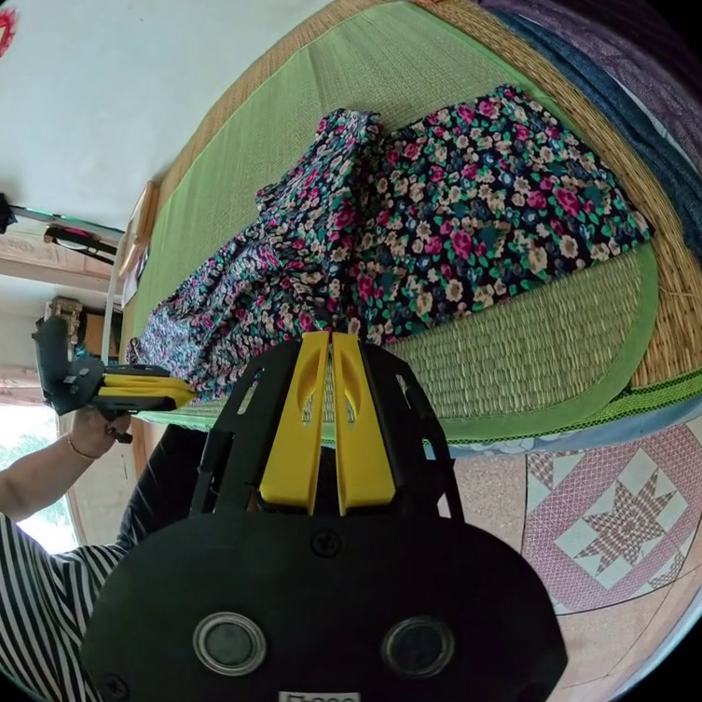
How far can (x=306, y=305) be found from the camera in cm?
31.1

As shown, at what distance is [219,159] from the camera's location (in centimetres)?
60.7

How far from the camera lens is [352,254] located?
29.3 centimetres

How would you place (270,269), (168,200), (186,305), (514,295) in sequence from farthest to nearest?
(168,200), (186,305), (270,269), (514,295)

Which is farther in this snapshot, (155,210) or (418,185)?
(155,210)

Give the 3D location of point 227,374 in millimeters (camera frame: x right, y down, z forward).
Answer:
(-218, 42, 428)

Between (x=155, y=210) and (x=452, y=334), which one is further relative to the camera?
(x=155, y=210)

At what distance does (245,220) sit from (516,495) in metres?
1.100

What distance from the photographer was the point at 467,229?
8.73 inches

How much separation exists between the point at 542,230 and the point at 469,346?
124 mm

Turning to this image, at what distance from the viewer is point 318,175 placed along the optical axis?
0.313 m

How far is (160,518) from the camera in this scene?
490 mm

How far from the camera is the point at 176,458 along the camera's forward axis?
60.9 cm

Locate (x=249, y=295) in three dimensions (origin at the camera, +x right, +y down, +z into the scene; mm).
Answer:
(-158, -88, 382)

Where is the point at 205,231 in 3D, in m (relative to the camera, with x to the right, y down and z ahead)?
(-0.381, -0.318, 0.582)

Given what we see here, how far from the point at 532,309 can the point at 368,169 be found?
10.01 inches

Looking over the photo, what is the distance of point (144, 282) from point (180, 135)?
0.806 metres

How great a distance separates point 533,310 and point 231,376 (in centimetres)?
42.3

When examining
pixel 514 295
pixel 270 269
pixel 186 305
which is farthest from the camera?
pixel 186 305

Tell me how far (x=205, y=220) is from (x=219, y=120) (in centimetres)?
55.6

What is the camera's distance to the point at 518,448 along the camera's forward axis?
203 millimetres

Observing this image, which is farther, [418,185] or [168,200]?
[168,200]

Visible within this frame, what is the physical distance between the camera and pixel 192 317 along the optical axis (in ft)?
1.641
